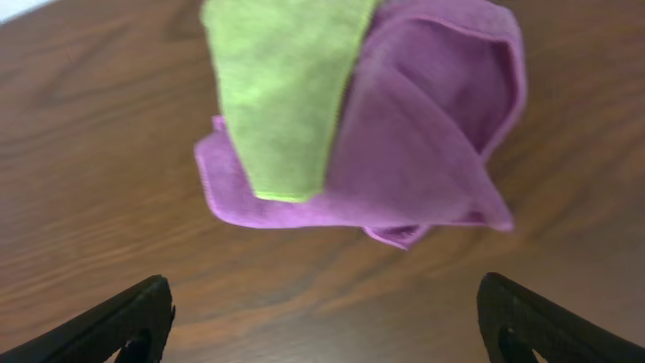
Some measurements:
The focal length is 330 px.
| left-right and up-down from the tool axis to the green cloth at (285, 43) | 0.024 meters to the left; 0.063 meters up |
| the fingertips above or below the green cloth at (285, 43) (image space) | below |
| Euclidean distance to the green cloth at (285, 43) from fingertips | 0.184 meters |
